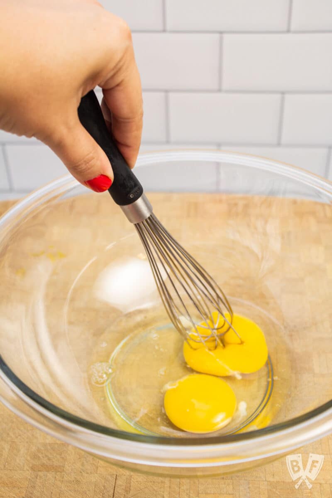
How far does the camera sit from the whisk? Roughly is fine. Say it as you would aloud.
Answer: fifty-four centimetres
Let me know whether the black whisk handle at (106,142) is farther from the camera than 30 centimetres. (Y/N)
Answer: Y
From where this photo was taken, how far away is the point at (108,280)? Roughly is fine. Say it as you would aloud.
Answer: sixty-two centimetres
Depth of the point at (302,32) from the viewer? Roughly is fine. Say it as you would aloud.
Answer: seventy-three centimetres
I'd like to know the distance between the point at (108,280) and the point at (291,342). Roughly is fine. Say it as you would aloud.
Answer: sixteen centimetres
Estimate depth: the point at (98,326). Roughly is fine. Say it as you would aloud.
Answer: fifty-nine centimetres
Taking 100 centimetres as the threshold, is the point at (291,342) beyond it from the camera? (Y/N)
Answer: N
